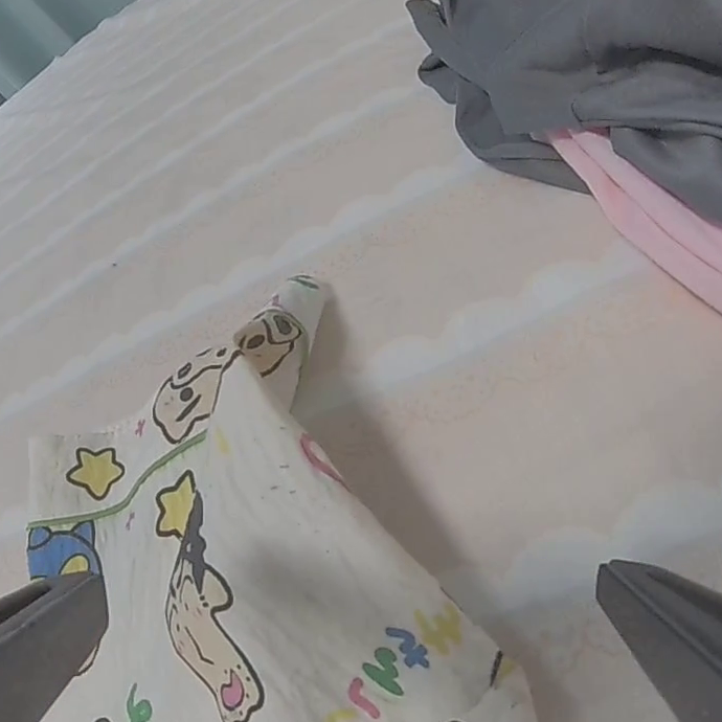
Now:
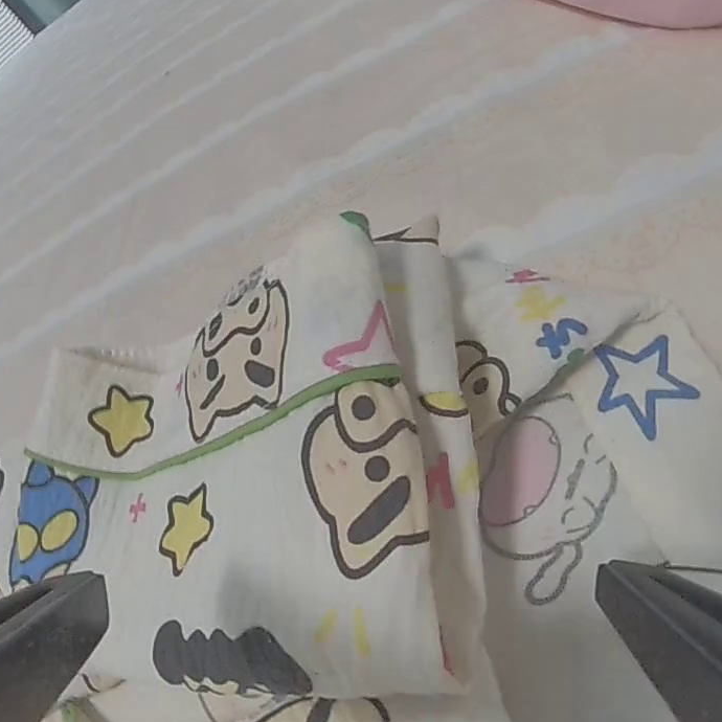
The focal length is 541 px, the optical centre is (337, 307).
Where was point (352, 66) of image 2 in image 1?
[392, 374]
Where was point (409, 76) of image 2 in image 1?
[498, 443]
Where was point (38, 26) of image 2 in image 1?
out of view
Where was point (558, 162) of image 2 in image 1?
out of view
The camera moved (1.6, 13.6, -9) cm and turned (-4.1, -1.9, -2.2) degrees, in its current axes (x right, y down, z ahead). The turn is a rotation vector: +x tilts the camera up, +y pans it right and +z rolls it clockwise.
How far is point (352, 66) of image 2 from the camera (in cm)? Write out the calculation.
Same point in image 1: (392, 374)
Lens distortion: too large to triangulate
Estimated depth ~ 26.9 cm
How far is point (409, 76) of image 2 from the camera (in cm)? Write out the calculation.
Same point in image 1: (498, 443)
Lens distortion: too large to triangulate
Estimated depth ~ 23.8 cm
